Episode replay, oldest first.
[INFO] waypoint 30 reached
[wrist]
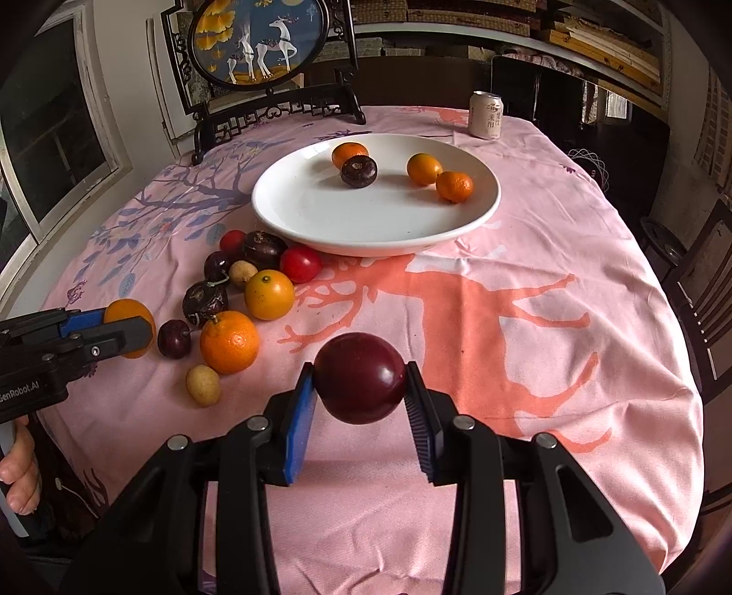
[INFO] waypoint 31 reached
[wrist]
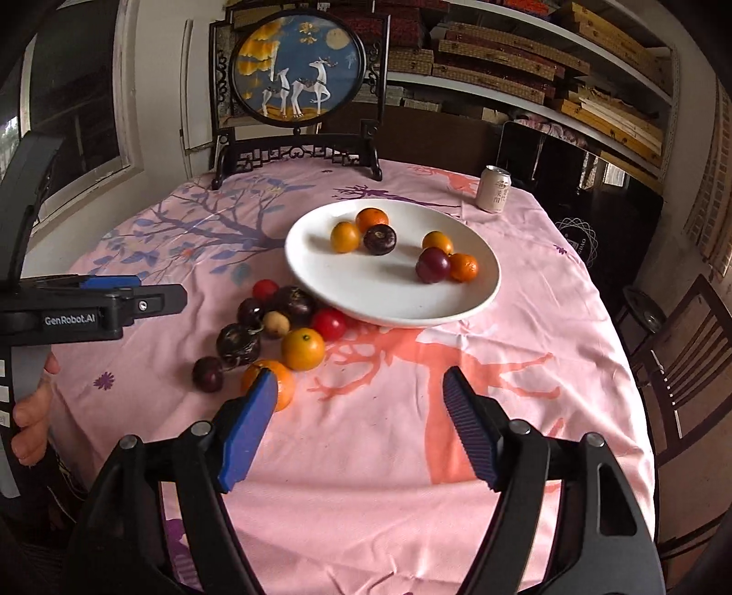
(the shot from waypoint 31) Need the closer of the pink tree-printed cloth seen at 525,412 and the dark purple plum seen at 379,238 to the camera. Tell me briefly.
Closer: the pink tree-printed cloth
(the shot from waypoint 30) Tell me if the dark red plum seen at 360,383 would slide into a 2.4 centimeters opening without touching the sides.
No
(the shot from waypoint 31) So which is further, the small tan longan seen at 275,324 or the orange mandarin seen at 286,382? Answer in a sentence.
That would be the small tan longan.
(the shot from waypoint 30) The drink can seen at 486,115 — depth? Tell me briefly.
39.2 centimeters from the camera.
